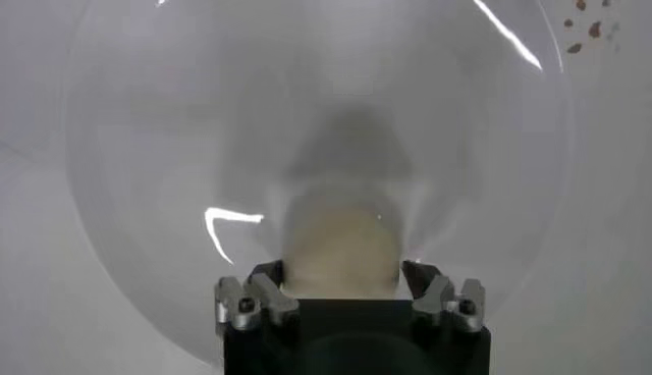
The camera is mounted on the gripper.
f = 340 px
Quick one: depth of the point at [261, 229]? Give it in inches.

9.2 inches.

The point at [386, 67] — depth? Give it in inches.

8.9 inches.

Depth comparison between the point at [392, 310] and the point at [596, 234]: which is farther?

The point at [596, 234].

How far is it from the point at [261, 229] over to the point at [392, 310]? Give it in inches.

4.4 inches.

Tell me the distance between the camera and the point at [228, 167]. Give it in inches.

9.0 inches.

